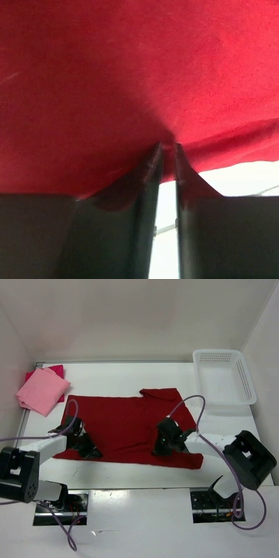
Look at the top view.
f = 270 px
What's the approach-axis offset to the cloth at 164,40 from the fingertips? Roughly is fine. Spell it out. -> Fourteen millimetres
